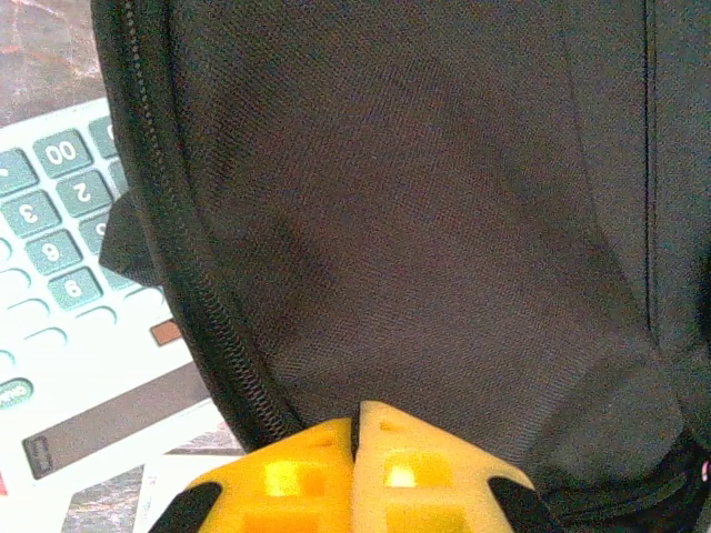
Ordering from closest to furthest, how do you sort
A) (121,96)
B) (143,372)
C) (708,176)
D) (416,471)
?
(416,471)
(121,96)
(143,372)
(708,176)

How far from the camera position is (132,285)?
0.191 metres

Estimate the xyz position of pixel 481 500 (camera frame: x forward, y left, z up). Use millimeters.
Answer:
(58, -18, -31)

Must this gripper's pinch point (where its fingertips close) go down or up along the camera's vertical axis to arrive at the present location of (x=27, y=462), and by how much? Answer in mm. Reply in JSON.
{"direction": "down", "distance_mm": 49}

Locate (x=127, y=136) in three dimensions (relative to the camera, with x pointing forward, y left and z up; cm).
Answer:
(12.0, 6.2, 3.6)

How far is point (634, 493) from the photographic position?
216mm

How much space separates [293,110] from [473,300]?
0.094 metres

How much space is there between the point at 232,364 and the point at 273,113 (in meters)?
0.083

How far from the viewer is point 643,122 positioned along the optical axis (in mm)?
209

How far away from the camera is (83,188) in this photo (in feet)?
0.586

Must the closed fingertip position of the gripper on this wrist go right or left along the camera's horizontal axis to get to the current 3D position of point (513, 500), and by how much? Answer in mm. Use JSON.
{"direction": "right", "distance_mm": 21}

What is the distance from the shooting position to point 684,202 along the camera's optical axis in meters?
0.219

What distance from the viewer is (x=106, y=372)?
0.636ft

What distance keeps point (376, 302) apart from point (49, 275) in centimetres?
13.8

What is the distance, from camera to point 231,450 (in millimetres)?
257

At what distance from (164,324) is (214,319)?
90mm

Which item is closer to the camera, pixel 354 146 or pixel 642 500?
pixel 354 146

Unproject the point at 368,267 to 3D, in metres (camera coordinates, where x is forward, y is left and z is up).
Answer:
(0.149, -0.006, 0.000)

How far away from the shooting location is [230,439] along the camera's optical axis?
0.837 feet

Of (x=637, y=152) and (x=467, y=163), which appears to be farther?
(x=637, y=152)

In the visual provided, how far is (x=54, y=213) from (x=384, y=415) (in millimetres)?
164

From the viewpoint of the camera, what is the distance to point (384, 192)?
0.154 meters

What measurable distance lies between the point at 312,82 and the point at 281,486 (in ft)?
0.410

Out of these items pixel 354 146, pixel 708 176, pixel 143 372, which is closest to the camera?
pixel 354 146

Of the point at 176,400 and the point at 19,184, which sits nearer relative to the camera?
the point at 19,184

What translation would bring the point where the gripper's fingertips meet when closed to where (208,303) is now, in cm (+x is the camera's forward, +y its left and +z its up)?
(2.9, 4.1, 2.5)

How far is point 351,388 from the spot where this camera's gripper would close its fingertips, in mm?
44
